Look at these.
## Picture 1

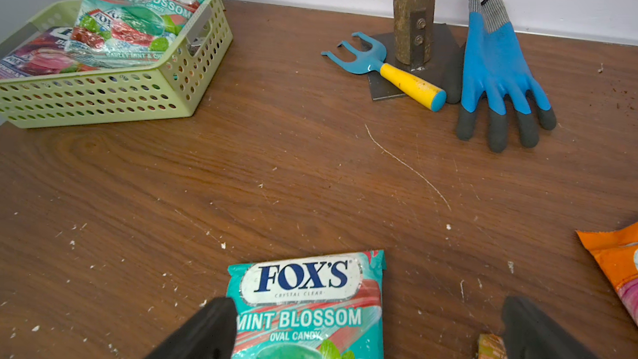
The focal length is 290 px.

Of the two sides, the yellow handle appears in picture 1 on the right.
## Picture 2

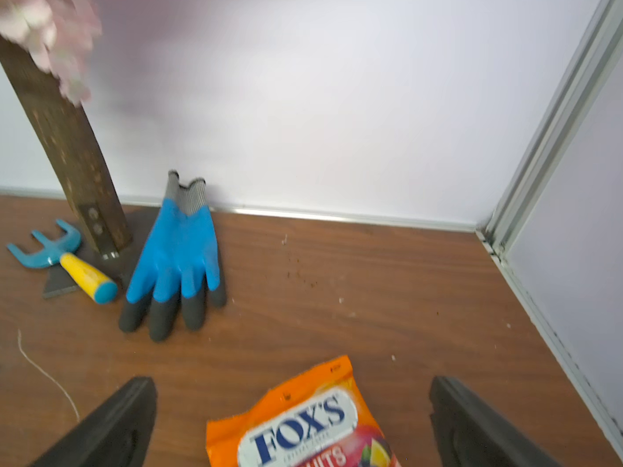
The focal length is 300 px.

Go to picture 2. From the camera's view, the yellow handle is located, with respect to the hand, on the left.
